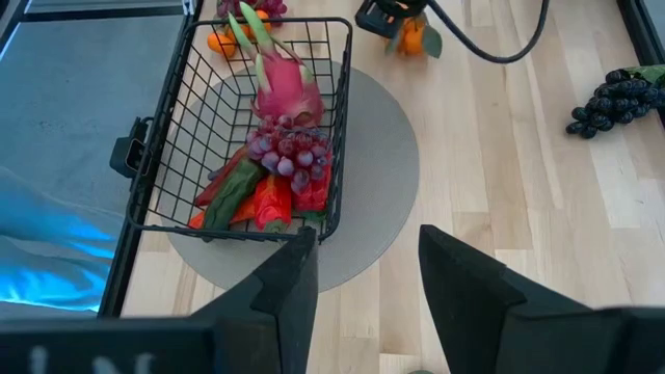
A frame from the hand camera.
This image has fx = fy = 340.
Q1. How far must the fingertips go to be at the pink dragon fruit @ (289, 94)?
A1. Around 13.6in.

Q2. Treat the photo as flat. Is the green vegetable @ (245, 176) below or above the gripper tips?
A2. Above.

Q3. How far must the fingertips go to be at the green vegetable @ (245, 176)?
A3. Around 12.3in.

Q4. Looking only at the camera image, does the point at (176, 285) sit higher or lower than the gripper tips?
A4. Lower.

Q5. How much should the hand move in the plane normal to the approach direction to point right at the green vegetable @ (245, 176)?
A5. Left by 4.4in / down by 2.9in.

